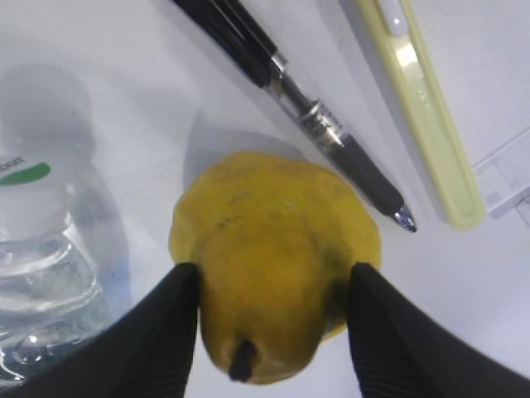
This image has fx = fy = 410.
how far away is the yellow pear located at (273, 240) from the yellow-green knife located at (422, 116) Around 0.081 m.
